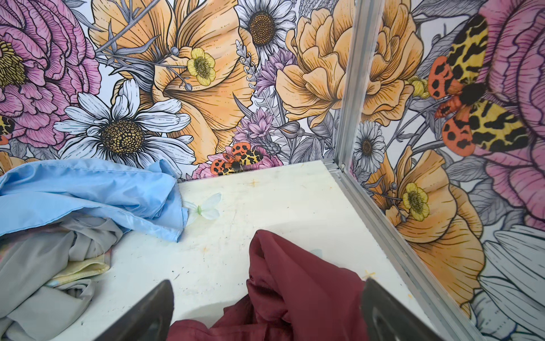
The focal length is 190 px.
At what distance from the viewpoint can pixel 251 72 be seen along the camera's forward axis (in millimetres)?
427

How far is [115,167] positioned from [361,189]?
0.598 meters

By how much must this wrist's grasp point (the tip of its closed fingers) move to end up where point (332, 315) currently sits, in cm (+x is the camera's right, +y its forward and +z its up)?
(6.0, 7.8, -6.4)

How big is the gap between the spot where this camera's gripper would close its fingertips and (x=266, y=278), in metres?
0.150

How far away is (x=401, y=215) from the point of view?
0.392 m

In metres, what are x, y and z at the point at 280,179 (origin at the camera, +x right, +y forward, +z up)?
(0.034, 0.495, 0.000)

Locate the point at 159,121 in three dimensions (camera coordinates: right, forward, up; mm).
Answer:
(-259, 457, 130)

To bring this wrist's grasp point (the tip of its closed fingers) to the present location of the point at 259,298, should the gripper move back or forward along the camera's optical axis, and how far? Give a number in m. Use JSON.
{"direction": "forward", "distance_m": 0.142}

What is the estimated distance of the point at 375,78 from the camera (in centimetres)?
40.9

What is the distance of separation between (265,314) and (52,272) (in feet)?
1.101

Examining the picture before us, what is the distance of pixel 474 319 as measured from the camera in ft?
0.904

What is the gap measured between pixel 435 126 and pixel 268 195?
32.4 centimetres

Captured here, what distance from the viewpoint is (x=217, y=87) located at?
0.434 meters

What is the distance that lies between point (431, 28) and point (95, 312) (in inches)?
25.14

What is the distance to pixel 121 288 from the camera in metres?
0.312

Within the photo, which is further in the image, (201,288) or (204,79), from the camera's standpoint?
(204,79)

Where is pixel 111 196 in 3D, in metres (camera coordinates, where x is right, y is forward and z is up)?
(-0.337, 0.414, -0.032)

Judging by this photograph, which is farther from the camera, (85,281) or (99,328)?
(85,281)

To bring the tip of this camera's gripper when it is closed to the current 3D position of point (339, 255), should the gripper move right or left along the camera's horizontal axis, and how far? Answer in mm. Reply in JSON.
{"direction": "right", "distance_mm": 124}

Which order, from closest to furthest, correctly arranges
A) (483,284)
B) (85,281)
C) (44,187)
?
1. (483,284)
2. (85,281)
3. (44,187)

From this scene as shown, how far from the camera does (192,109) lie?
45.3cm

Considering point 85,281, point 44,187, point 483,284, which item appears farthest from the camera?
point 44,187

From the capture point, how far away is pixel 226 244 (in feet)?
1.184

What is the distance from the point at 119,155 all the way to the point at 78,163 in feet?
0.324

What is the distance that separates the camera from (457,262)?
29.0 centimetres

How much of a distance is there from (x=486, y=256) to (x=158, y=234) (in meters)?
0.504
